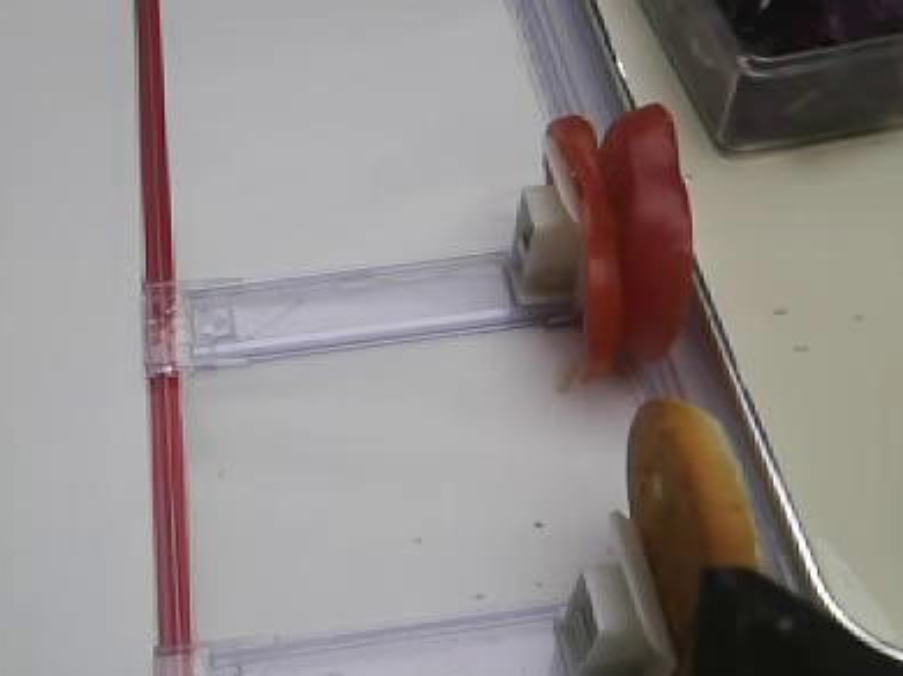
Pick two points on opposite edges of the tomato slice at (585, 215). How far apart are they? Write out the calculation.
Physical size ≈ 8.4 cm
Edges: (566, 116), (614, 366)
Size in pixels = √((614 − 566)² + (366 − 116)²) = 255 px
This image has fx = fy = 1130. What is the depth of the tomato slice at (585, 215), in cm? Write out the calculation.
Distance = focal length × physical size ÷ size in pixels = 1130 × 8.4 ÷ 255 = 37.2 cm
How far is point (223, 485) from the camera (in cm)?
37.0
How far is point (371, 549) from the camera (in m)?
0.355
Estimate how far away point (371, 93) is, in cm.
46.8
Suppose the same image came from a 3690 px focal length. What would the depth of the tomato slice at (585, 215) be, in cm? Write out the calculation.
Distance = focal length × physical size ÷ size in pixels = 3690 × 8.4 ÷ 255 = 121.6 cm
